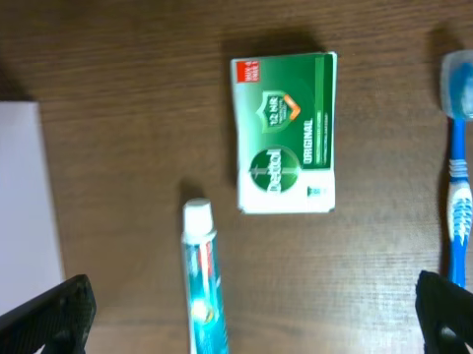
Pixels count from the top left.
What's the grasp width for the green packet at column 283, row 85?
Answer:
53 millimetres
